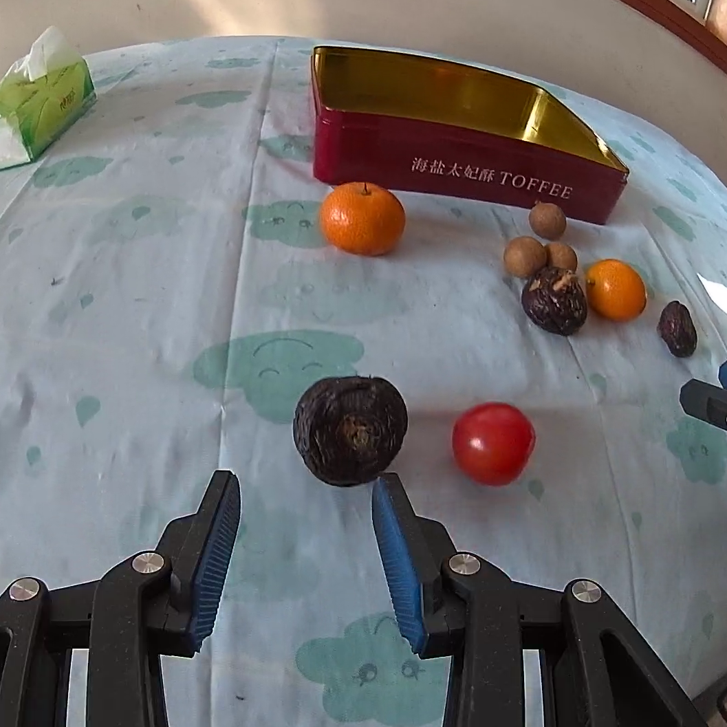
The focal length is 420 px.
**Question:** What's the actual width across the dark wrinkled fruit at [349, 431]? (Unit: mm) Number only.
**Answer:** 38

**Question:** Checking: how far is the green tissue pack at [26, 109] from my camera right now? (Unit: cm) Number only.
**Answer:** 24.2

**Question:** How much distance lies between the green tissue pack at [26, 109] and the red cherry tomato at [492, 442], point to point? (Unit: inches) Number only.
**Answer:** 15.5

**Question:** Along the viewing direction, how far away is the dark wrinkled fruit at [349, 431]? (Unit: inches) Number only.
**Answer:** 5.3

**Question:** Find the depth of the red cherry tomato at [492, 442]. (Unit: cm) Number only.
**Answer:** 13.3

